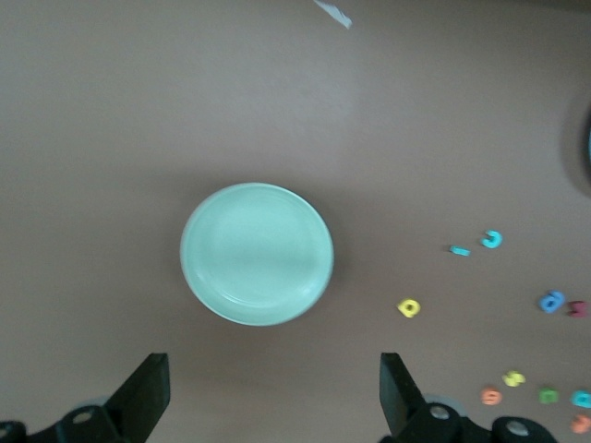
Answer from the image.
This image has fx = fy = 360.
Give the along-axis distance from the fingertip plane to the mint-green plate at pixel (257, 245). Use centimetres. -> 32.9 cm forward.
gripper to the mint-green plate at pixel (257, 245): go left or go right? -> Easy: left.
